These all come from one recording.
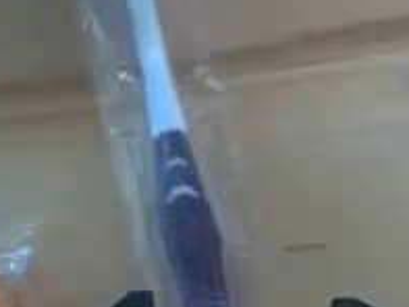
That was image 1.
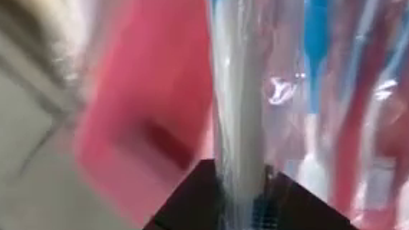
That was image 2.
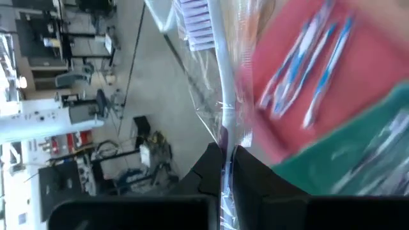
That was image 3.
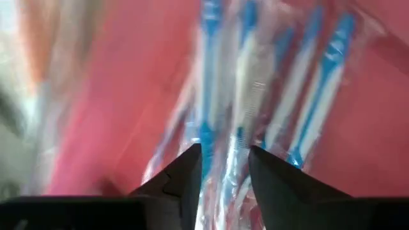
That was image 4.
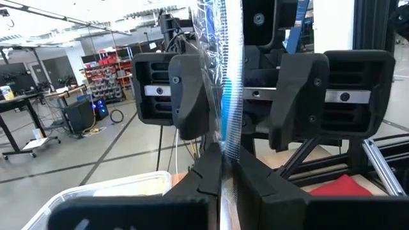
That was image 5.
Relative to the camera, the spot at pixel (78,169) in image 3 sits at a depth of 2.599 m.
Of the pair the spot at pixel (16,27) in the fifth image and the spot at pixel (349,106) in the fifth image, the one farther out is the spot at pixel (16,27) in the fifth image.
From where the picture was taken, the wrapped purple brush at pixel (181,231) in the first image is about 0.136 m away.
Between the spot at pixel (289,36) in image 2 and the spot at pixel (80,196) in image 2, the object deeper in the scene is the spot at pixel (80,196) in image 2.
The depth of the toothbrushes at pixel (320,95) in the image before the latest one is 0.113 m.
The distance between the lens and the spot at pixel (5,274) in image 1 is 0.137 m.
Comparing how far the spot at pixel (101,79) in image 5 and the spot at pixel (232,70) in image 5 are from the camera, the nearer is the spot at pixel (232,70) in image 5.
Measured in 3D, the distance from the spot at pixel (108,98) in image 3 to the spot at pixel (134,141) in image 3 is 1.494 m.
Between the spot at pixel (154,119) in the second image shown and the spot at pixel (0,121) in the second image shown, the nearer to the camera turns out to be the spot at pixel (154,119) in the second image shown.
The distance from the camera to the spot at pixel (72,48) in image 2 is 0.261 m.
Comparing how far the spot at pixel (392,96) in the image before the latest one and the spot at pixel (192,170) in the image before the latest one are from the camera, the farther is the spot at pixel (392,96) in the image before the latest one.
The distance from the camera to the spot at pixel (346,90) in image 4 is 0.117 m.
